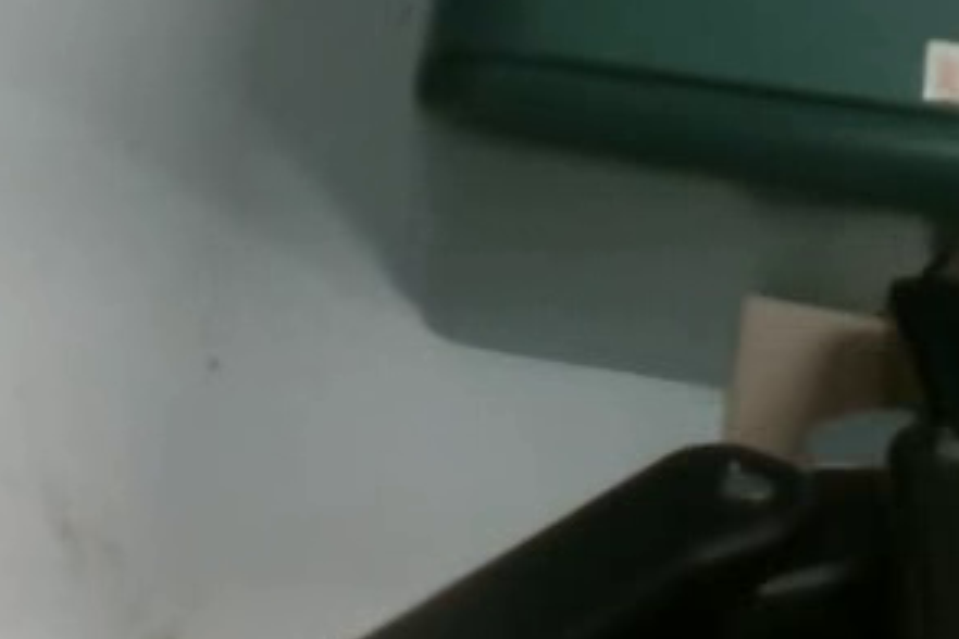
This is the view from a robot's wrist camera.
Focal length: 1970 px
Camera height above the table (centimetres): 34.8
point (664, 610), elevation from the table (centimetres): 21.9
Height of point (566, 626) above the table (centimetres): 22.4
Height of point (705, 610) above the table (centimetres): 21.5
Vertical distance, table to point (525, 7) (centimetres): 16.4
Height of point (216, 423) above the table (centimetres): 0.0
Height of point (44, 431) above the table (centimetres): 0.0
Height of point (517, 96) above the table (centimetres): 16.1
